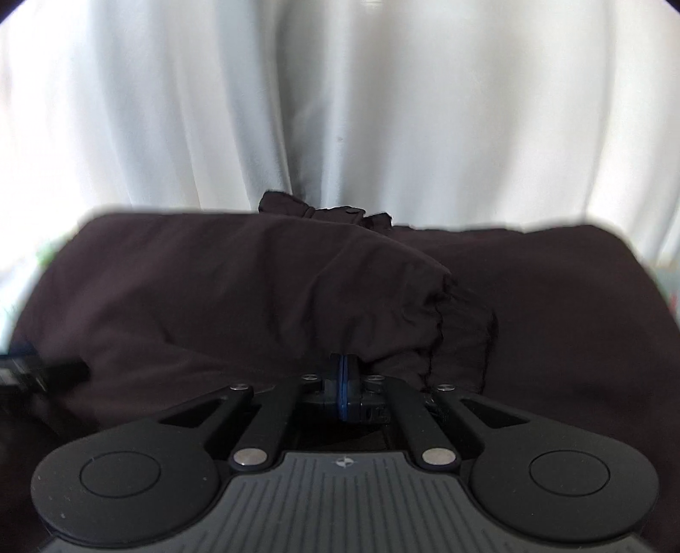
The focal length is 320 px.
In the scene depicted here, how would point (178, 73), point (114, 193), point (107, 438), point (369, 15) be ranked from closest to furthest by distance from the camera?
point (107, 438), point (369, 15), point (178, 73), point (114, 193)

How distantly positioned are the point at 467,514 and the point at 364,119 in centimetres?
40.9

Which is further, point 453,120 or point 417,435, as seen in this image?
point 453,120

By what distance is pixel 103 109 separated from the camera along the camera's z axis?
1.205 feet

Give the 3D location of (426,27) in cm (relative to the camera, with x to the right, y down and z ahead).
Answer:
(9.8, -28.6, 27.5)

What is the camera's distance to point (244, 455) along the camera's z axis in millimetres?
55

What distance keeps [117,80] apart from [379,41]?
39.0 cm

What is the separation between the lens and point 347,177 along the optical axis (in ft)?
1.41

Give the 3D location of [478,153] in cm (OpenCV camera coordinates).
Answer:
(17.9, -16.1, 36.8)

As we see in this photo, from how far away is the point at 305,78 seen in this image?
0.35m

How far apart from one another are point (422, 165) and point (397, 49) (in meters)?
0.16

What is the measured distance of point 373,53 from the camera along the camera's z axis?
310mm

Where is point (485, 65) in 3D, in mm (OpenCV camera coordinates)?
(170, -249, 289)

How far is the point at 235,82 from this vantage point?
34.6 centimetres

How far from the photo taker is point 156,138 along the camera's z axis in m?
0.42

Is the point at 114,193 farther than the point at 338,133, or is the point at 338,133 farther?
the point at 114,193

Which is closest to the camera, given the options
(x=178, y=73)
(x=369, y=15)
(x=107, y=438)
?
(x=107, y=438)

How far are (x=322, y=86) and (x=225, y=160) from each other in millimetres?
184

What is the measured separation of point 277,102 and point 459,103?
227 millimetres

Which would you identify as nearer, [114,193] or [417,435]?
[417,435]

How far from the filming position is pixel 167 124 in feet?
1.33

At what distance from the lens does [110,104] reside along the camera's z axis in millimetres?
363

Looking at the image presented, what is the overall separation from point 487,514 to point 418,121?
0.40 m
